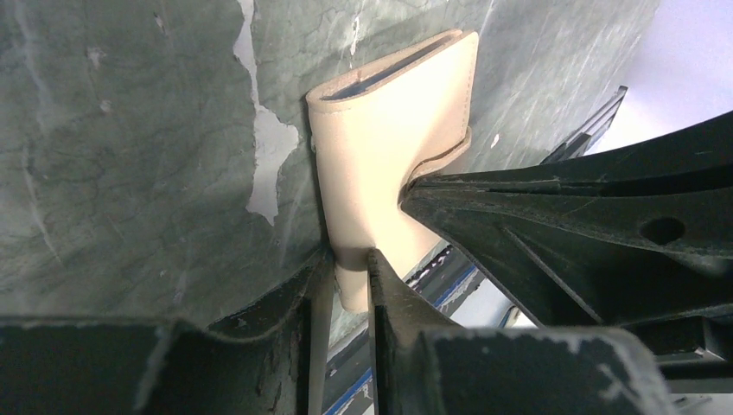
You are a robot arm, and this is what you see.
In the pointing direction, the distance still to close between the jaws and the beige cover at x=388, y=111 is 15 millimeters.
